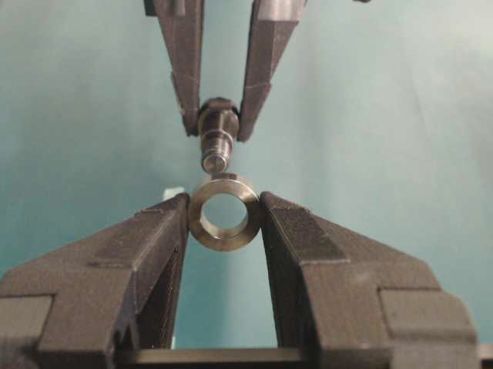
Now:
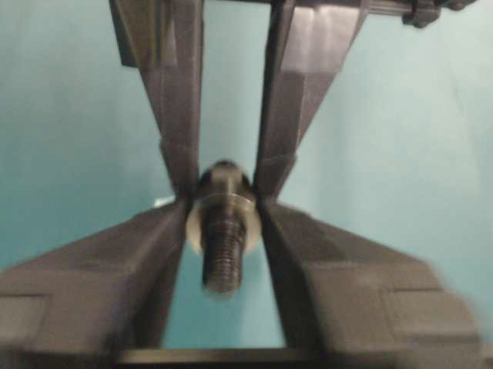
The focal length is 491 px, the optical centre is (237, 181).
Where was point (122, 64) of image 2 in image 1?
[146, 14]
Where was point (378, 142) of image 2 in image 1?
[349, 120]
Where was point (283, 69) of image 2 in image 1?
[259, 17]
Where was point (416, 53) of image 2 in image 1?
[382, 51]
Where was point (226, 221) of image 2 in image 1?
[220, 130]
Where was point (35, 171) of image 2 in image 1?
[61, 137]
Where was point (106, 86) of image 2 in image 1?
[120, 72]
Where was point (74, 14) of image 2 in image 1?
[92, 16]
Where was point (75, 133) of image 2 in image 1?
[94, 108]
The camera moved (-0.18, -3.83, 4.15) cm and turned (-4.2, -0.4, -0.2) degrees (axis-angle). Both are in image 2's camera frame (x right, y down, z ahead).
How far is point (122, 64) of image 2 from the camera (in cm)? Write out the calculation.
Same point in image 1: (146, 14)
Lens distortion: small
Corrected for the turn = (146, 14) rotated by (4.2, 0.4, 0.2) degrees = (148, -27)
Disparity in y = -27 - 64 = -91 px
Pixels from centre = -27 - 181 = -208 px
Depth = (focal length * move down - pixels from centre * move ahead) / disparity = (491 * (-3.83) - (-208) * 4.15) / (-91) = (-1880.53 - (-863.2)) / (-91) = -1017.33 / (-91) = 11.2 cm
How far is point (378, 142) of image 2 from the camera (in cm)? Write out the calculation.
Same point in image 1: (349, 120)
Lens distortion: small
Corrected for the turn = (349, 120) rotated by (4.2, 0.4, 0.2) degrees = (354, 83)
Disparity in y = 83 - 142 = -59 px
Pixels from centre = 83 - 181 = -98 px
Depth = (focal length * move down - pixels from centre * move ahead) / disparity = (491 * (-3.83) - (-98) * 4.15) / (-59) = (-1880.53 - (-406.7)) / (-59) = -1473.83 / (-59) = 25.0 cm
